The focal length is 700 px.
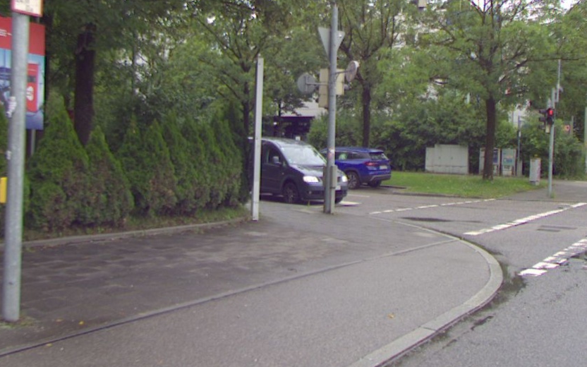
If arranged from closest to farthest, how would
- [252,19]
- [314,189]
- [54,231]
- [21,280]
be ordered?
1. [21,280]
2. [54,231]
3. [252,19]
4. [314,189]

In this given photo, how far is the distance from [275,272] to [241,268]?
39 centimetres

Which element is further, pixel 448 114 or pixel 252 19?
pixel 448 114

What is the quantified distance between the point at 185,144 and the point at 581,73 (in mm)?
23168

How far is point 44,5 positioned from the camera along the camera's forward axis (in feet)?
17.2

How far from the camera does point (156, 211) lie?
10.4m

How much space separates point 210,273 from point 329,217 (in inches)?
270

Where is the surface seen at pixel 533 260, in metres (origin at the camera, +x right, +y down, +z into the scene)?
(3.36, 1.03, 9.92)

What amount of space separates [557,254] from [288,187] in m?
10.2

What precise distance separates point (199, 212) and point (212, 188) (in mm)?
424

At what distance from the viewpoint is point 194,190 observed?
10746mm

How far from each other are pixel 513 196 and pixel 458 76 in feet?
21.0

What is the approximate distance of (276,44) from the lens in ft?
118

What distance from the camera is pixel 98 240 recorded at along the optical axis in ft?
28.9

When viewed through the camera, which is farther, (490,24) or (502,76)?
(502,76)

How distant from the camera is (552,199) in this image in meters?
23.6

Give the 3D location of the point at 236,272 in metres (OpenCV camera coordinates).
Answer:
(-0.60, 0.90, 7.46)

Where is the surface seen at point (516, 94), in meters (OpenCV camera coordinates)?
(9.22, -3.54, 29.01)

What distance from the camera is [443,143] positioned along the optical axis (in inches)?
1645

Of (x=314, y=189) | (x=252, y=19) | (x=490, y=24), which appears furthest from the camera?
(x=490, y=24)

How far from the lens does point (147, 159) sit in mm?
9923

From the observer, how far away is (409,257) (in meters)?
9.44

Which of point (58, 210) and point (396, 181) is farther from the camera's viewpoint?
point (396, 181)
